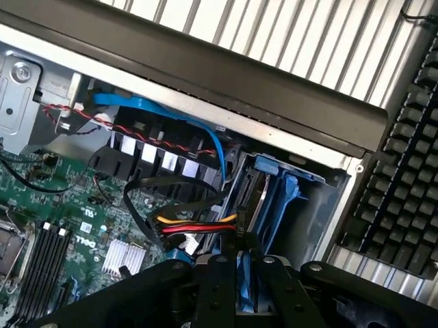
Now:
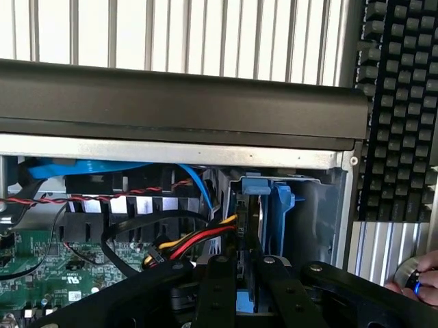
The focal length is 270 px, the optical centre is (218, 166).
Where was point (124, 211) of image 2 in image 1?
[151, 161]
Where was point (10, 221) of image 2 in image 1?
[68, 128]
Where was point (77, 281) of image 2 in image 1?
[92, 216]
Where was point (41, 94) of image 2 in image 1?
[125, 36]
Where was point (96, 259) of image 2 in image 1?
[113, 202]
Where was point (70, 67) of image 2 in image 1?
[152, 24]
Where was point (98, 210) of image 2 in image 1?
[131, 153]
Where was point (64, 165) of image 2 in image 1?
[121, 97]
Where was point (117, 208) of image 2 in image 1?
[146, 156]
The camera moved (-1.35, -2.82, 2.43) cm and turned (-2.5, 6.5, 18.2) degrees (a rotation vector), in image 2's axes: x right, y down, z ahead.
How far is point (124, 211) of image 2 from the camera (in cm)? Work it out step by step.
Same point in image 1: (151, 161)
Lens distortion: small
Without the rotation = (151, 161) rotated by (2.5, -6.5, -18.2) degrees = (118, 176)
Disparity in y = 176 − 211 = -35 px
Pixels from centre = 176 − 166 = 10 px
Depth = (focal length × move down − pixels from centre × move ahead) / disparity = (270 × (-2.82) − 10 × 2.43) / (-35) = (-761.4 − 24.3) / (-35) = -785.7 / (-35) = 22.4 cm
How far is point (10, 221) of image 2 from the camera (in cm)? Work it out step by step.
Same point in image 1: (68, 128)
Lens distortion: small
Without the rotation = (68, 128) rotated by (2.5, -6.5, -18.2) degrees = (18, 171)
Disparity in y = 171 − 221 = -50 px
Pixels from centre = 171 − 166 = 5 px
Depth = (focal length × move down − pixels from centre × move ahead) / disparity = (270 × (-2.82) − 5 × 2.43) / (-50) = (-761.4 − 12.15) / (-50) = -773.55 / (-50) = 15.5 cm
